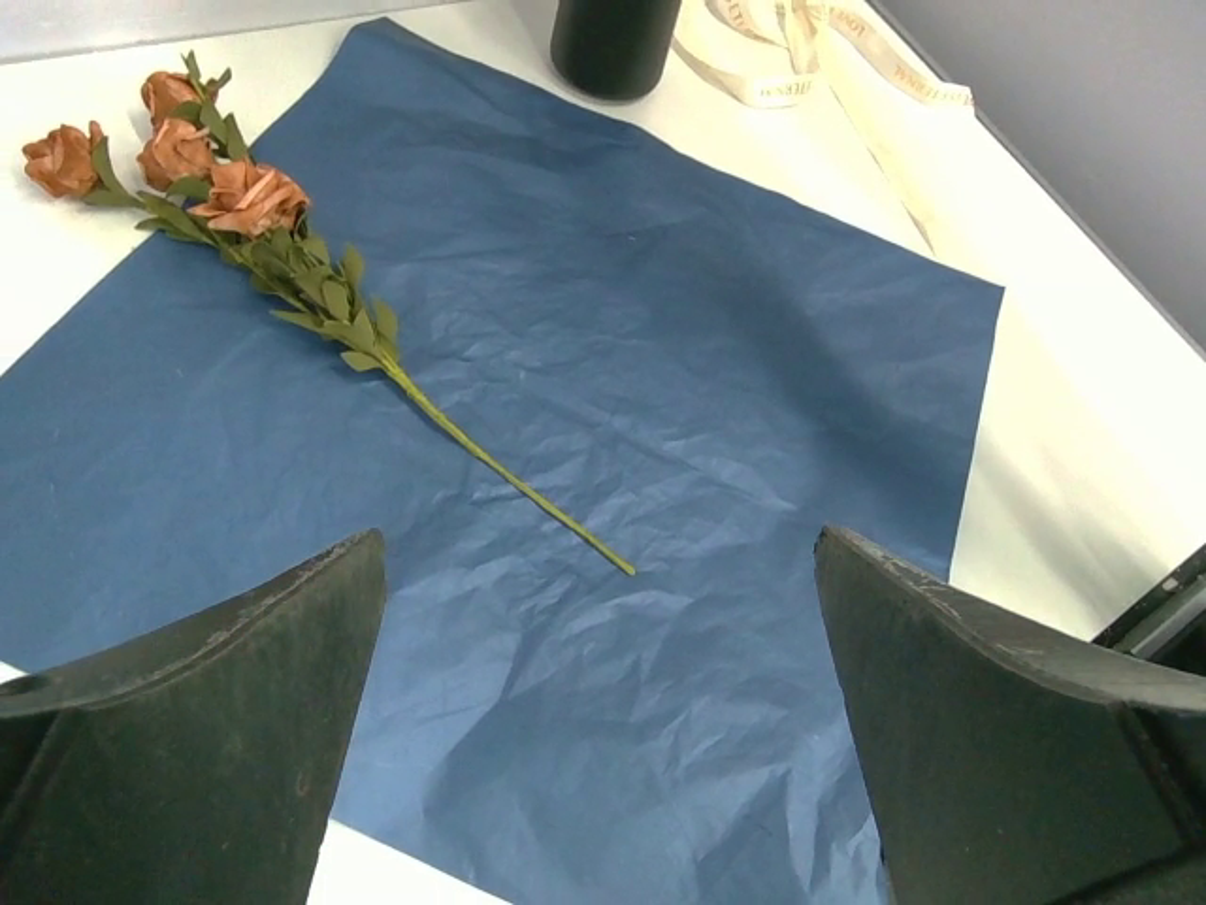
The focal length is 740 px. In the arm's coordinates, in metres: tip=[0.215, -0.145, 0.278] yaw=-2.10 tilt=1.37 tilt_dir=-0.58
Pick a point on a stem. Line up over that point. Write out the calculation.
Stem: at (391, 366)
Where the gripper would land: (497, 727)
Error right in the picture ≈ -0.078 m
Error up in the picture ≈ 0.203 m
Picture right, in the arm's axes = (cos(yaw), sin(yaw)) = (cos(-2.10), sin(-2.10)) = (-0.505, -0.863)
Picture up, in the arm's axes = (-sin(yaw), cos(yaw)) = (0.863, -0.505)
Move = error right × picture right + error up × picture up = -0.078 × (-0.505, -0.863) + 0.203 × (0.863, -0.505) = (0.215, -0.035) m
Target = tip + move = (0.215, -0.145) + (0.215, -0.035) = (0.430, -0.180) m
Distance to move = √(0.215² + (-0.035)²) = 0.218 m
Lined up already (within 0.02 m)? 0.218 ≥ 0.02, so no
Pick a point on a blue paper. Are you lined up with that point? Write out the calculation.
Blue paper: at (722, 372)
Where the gripper would land: (497, 727)
Error right in the picture ≈ 0.142 m
Error up in the picture ≈ 0.242 m
Picture right, in the arm's axes = (cos(yaw), sin(yaw)) = (cos(-2.10), sin(-2.10)) = (-0.505, -0.863)
Picture up, in the arm's axes = (-sin(yaw), cos(yaw)) = (0.863, -0.505)
Move = error right × picture right + error up × picture up = 0.142 × (-0.505, -0.863) + 0.242 × (0.863, -0.505) = (0.137, -0.245) m
Target = tip + move = (0.215, -0.145) + (0.137, -0.245) = (0.352, -0.390) m
Distance to move = √(0.137² + (-0.245)²) = 0.281 m
Lined up (within 0.02 m)? 0.281 ≥ 0.02, so no
